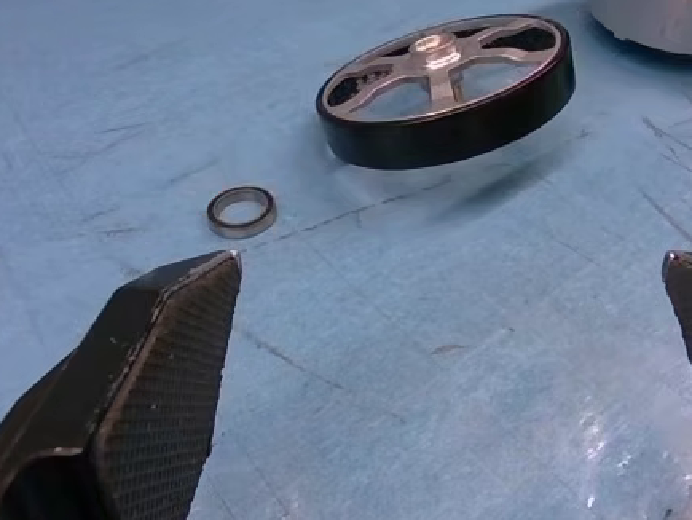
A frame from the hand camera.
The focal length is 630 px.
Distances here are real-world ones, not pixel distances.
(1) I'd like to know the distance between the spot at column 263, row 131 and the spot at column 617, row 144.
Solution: 4.9 inches.
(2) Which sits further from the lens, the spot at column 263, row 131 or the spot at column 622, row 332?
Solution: The spot at column 263, row 131.
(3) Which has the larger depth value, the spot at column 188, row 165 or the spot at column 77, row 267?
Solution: The spot at column 188, row 165.
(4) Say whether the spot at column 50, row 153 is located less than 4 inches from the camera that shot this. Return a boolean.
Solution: False
